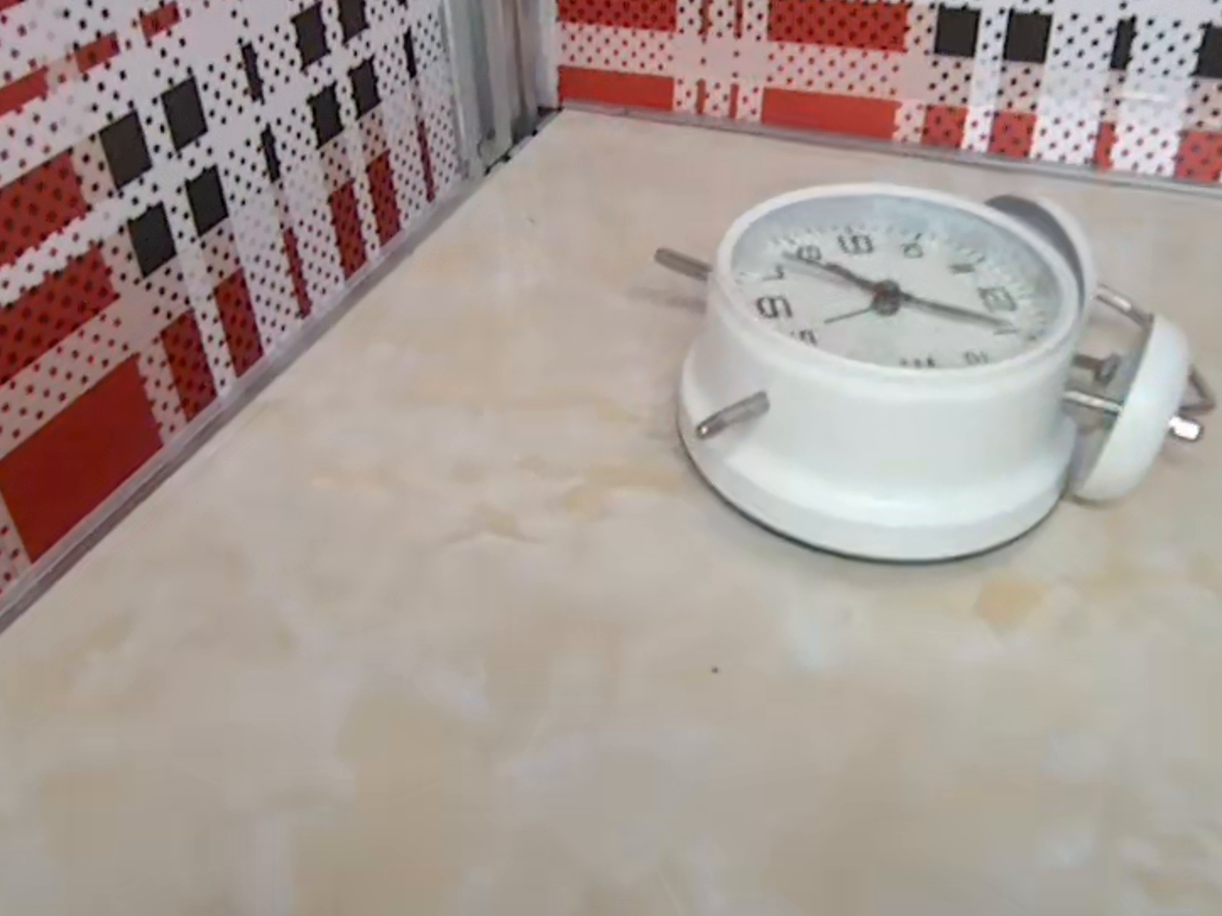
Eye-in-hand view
To pick up the white alarm clock, how wide is it across? Answer: 0.131 m
